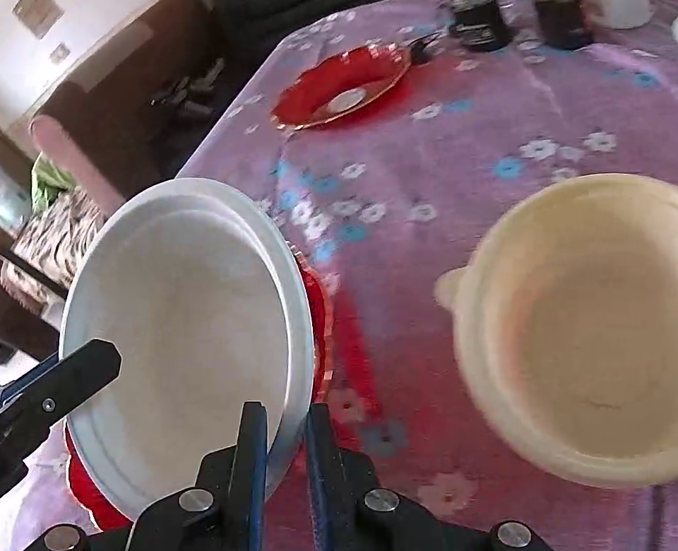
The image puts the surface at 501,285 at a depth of 20 centimeters.
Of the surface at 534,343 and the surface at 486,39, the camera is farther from the surface at 486,39.
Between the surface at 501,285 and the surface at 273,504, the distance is 16 centimeters.
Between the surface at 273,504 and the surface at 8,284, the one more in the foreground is the surface at 273,504.
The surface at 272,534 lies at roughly 19 centimeters from the camera.
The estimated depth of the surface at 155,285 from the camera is 18 centimeters.
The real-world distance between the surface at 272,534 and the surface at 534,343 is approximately 17 centimeters.
